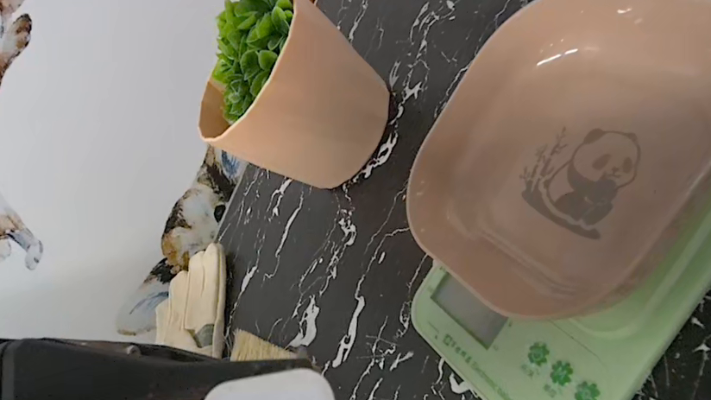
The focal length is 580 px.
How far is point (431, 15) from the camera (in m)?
0.51
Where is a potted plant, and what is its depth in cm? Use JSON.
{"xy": [293, 109], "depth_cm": 43.4}
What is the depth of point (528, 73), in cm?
31.7
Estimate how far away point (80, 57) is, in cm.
66.5
